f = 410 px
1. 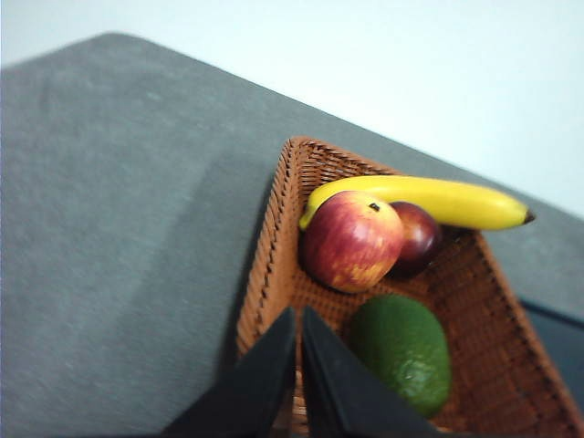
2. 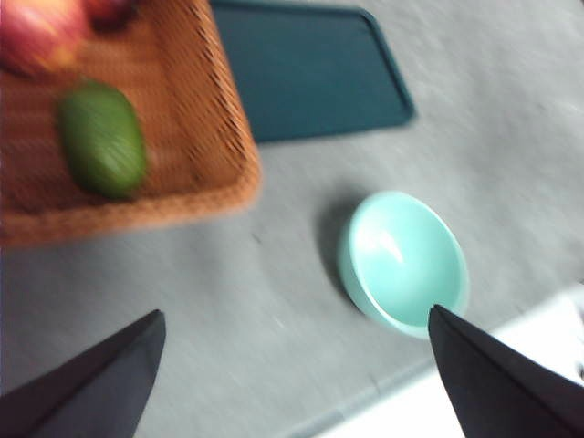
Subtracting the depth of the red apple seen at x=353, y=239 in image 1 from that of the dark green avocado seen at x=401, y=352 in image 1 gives -6.6 centimeters.
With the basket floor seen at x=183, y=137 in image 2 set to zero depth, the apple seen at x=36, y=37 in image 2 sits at -8.7 centimeters.
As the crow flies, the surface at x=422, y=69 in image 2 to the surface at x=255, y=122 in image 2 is 27.2 centimeters.
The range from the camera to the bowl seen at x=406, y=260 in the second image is 41.4 centimeters.
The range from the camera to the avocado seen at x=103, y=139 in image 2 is 26.4 centimeters.
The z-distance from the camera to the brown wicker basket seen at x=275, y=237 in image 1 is 24.9 centimeters.
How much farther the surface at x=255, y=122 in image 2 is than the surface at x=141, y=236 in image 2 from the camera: 8.1 centimeters.
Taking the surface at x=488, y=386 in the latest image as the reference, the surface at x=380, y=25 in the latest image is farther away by 44.5 centimeters.
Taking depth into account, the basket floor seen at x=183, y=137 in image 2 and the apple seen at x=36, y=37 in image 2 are 12.1 centimeters apart.
